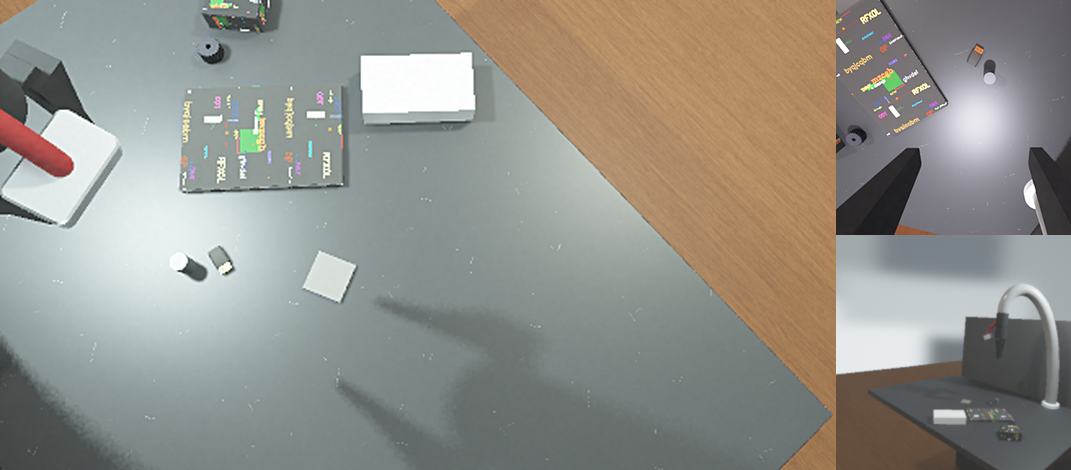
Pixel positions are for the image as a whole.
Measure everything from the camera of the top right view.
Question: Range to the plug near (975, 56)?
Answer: around 330mm

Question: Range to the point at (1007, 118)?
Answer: around 374mm

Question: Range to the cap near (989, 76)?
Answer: around 318mm

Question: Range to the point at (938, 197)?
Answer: around 475mm

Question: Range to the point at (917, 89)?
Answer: around 363mm

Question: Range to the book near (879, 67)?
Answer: around 356mm

